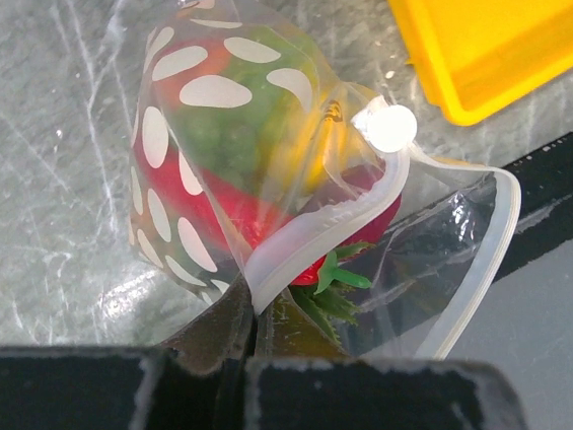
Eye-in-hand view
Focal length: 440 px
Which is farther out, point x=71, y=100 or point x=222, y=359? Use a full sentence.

Comparing how far point x=71, y=100 and point x=222, y=359 are from the camera, the farther is point x=71, y=100.

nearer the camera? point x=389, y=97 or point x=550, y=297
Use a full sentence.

Between point x=550, y=297 and point x=389, y=97, the nearer to the camera turns out to be point x=389, y=97.

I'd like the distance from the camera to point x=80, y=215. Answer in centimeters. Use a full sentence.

The z-distance from the camera to point x=80, y=215 is 37.5cm.

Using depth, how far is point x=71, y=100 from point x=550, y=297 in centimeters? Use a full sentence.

Measured point to point, point x=71, y=100 and point x=550, y=297 are 53.3cm apart.

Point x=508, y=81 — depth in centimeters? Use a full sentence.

The range from the camera to point x=508, y=81 is 36.9cm.

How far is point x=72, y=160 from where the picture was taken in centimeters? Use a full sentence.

Point x=72, y=160 is at a depth of 36.2cm.

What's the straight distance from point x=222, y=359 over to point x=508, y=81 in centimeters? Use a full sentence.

Point x=222, y=359 and point x=508, y=81 are 38.2cm apart.

